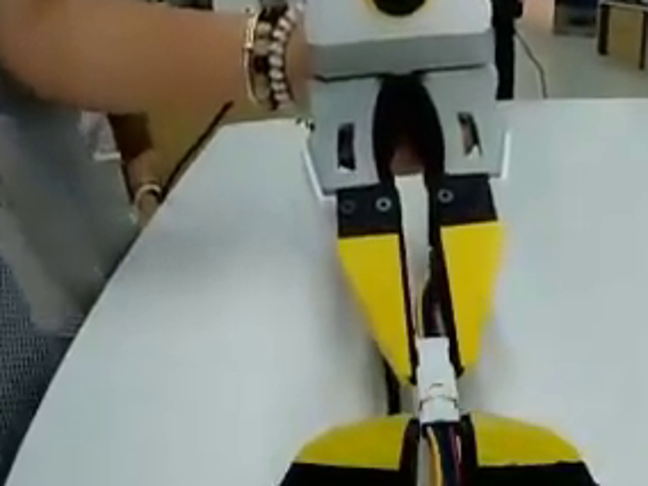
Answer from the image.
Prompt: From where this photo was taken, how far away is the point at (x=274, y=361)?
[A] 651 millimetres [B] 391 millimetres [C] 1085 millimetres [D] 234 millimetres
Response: D

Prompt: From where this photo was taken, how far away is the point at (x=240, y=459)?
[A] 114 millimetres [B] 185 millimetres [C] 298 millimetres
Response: B

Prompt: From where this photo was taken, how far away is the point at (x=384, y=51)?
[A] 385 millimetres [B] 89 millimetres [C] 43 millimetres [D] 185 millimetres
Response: D

